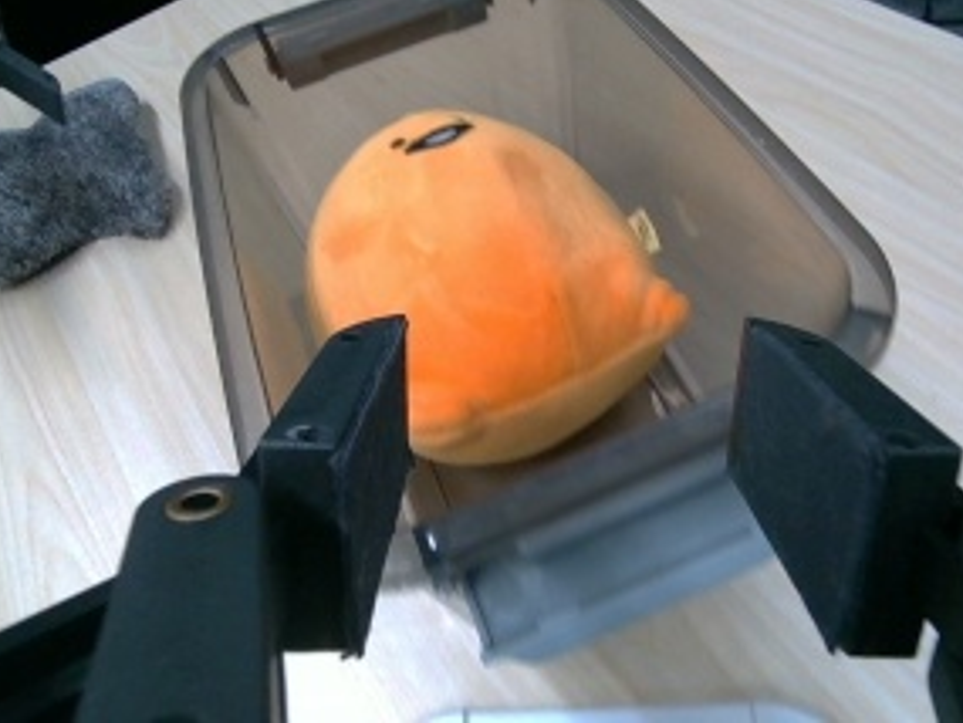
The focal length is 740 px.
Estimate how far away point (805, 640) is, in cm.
24.7
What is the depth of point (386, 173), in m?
0.26
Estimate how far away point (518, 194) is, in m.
0.24
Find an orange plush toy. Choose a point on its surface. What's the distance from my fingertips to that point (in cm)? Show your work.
Where the fingertips would meet: pixel (558, 360), depth: about 11.2 cm
Orange plush toy: pixel (471, 241), depth: about 23.3 cm
Ahead = object depth - fingertip depth = 23.3 - 11.2 = 12.1 cm
Right of the fingertips: about -1.8 cm
Down from the fingertips: about -3.1 cm
Distance = sqrt(ahead^2 + right^2 + down^2) = sqrt(12.1^2 + (-1.8)^2 + (-3.1)^2) = 12.6 cm
